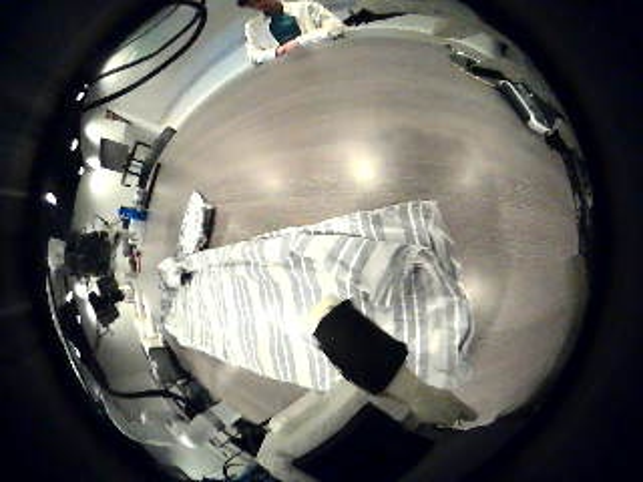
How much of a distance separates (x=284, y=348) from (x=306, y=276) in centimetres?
12.6

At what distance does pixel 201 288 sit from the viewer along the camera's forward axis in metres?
0.253

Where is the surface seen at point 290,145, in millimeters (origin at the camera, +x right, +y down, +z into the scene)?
(-44, -156, 232)

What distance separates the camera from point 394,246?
0.466ft

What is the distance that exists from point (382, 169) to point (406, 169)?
0.031 m

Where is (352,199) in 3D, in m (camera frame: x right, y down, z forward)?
(0.046, -0.047, 0.185)

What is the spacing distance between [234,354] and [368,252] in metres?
0.307

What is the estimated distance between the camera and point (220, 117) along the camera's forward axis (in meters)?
0.367

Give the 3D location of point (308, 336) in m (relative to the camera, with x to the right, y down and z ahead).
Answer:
(-0.010, 0.134, 0.182)

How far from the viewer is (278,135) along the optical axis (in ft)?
0.806

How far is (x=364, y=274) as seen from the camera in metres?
0.146

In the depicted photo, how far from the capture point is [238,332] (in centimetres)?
21.8

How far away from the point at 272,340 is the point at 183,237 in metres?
0.355

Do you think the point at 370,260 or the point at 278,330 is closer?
the point at 370,260

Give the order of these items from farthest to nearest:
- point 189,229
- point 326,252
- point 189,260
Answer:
point 189,229, point 189,260, point 326,252

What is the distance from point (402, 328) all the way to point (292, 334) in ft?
0.475

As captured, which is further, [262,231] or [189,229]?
[189,229]

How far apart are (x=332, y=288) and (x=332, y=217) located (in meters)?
0.088

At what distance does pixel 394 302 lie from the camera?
0.149 meters

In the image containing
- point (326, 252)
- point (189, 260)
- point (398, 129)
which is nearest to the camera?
point (326, 252)

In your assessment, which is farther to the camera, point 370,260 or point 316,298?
point 316,298

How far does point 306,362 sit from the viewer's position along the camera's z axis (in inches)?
7.21

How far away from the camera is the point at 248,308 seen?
21.4 cm
